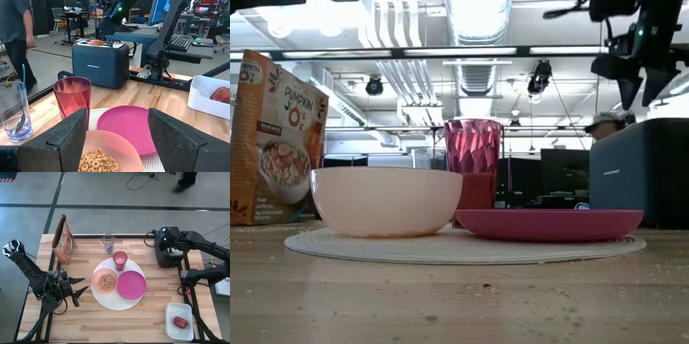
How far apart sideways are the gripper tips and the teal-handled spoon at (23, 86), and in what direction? 21.4 centimetres left.
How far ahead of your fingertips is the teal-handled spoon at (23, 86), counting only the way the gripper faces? 27.1 centimetres.
